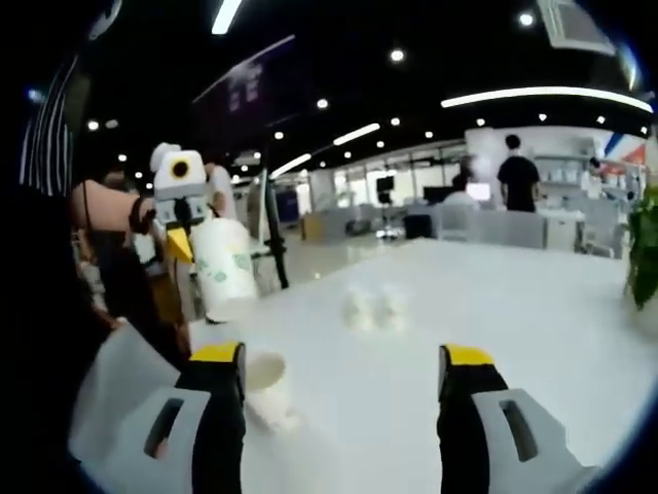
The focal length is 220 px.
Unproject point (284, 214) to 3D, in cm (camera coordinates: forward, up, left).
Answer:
(588.1, 98.4, 157.5)

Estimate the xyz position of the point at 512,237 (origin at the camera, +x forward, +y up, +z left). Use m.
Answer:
(0.829, 0.063, -0.844)

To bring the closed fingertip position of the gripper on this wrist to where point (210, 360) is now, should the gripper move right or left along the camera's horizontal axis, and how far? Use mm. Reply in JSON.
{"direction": "left", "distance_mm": 72}

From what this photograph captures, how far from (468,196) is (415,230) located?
2.44 m

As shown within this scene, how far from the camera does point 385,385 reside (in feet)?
0.91

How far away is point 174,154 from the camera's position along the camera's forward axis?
204 mm

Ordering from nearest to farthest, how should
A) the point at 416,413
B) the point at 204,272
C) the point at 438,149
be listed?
1. the point at 204,272
2. the point at 416,413
3. the point at 438,149

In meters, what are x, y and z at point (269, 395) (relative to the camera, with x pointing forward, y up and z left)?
(0.181, -0.152, 0.074)

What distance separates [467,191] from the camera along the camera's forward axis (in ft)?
7.32

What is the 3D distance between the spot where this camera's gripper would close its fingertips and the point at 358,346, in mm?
289

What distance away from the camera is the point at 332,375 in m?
0.32

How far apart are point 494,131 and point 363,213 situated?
156.86 inches

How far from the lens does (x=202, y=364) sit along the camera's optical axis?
0.240 feet

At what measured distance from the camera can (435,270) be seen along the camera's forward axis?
0.72m

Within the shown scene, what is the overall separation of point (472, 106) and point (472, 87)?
34.61 inches

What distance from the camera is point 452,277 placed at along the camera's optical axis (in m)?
0.63

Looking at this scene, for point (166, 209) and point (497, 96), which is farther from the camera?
point (497, 96)

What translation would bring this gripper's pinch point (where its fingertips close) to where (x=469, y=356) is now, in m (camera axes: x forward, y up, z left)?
(-0.043, 0.003, -0.052)

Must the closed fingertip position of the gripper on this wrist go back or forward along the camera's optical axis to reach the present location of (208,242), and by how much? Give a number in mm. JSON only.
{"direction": "forward", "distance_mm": 55}

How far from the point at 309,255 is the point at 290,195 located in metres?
2.14

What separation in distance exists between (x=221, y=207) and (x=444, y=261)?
1.79 meters

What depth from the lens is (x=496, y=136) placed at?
339.7cm

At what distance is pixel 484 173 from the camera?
267.0cm

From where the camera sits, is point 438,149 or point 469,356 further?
point 438,149

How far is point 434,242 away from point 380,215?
466.6 centimetres

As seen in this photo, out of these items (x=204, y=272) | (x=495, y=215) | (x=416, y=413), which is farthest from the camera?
(x=495, y=215)

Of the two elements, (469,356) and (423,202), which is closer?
(469,356)
